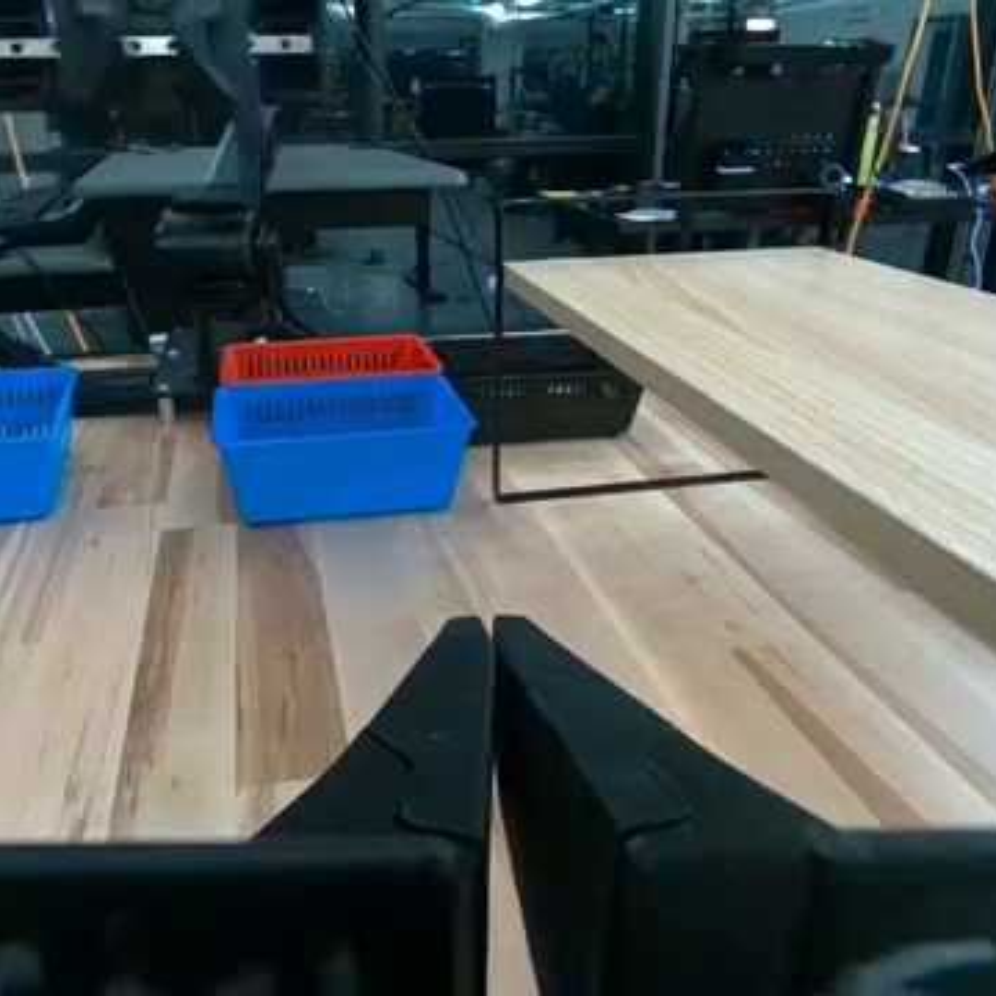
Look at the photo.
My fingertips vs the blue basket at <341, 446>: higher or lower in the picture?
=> lower
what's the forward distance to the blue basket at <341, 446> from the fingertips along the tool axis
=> roughly 41.0 centimetres
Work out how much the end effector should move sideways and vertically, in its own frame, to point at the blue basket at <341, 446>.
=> 5.1 centimetres to the left and 9.9 centimetres down
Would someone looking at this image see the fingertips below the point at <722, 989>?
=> no
